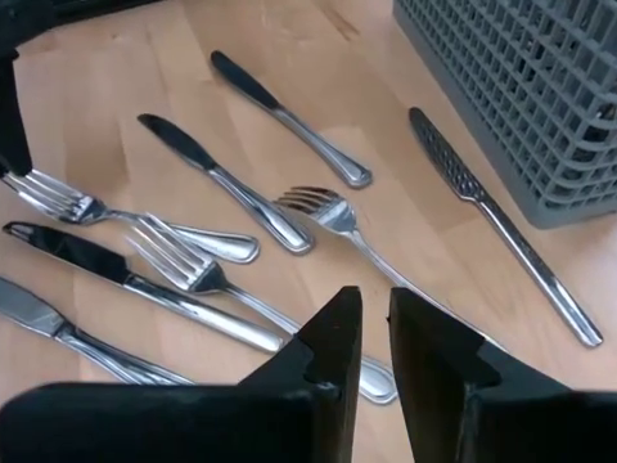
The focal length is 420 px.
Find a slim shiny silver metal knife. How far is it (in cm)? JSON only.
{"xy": [462, 180], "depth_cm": 30.2}
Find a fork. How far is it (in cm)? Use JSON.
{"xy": [184, 264], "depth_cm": 27.5}
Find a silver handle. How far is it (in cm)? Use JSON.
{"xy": [378, 390], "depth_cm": 22.1}
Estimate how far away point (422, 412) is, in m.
0.07
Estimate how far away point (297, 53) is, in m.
0.41
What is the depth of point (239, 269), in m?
0.27
